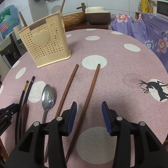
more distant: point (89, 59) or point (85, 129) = point (89, 59)
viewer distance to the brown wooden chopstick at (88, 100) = 147 millimetres
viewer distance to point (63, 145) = 102 millimetres
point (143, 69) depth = 174 millimetres
